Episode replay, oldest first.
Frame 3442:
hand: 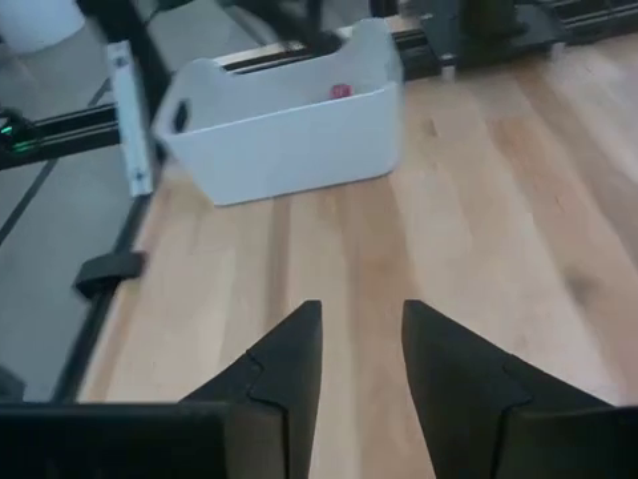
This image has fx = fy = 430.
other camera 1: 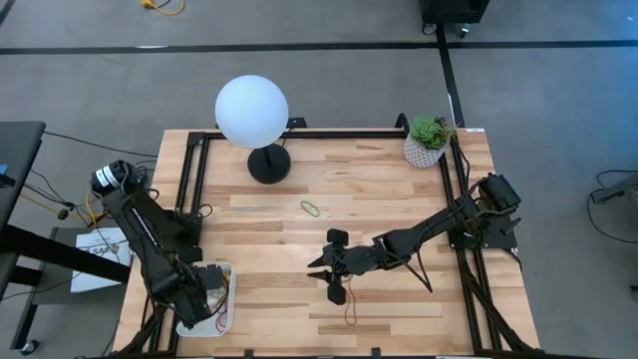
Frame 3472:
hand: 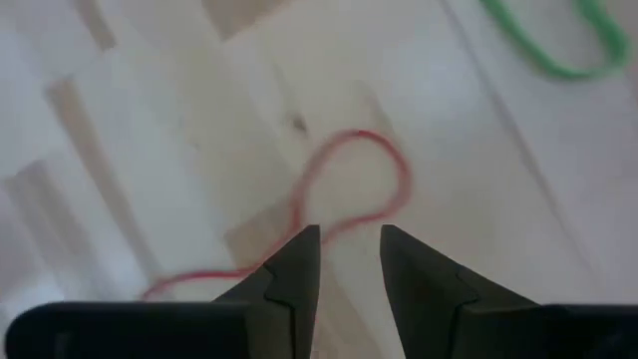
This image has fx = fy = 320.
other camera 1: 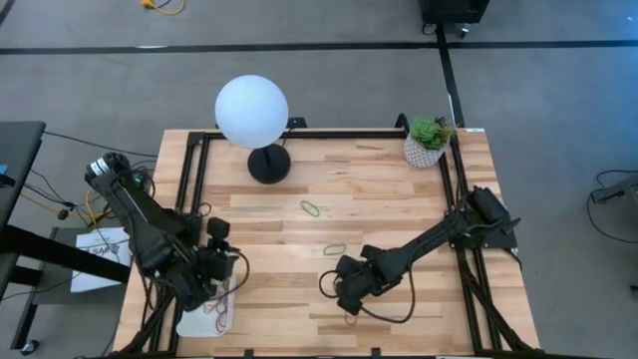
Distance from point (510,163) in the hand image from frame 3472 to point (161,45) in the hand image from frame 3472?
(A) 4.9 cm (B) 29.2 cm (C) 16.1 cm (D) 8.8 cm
C
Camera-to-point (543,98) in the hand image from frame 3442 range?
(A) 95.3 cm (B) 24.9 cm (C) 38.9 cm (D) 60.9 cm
C
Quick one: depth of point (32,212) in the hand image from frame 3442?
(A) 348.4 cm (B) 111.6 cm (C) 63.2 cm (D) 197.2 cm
D
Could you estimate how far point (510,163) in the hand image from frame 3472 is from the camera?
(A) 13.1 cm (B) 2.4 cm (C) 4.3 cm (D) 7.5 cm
A
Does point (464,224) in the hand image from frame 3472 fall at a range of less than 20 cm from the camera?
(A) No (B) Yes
B
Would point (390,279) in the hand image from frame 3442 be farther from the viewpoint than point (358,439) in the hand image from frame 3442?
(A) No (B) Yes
B
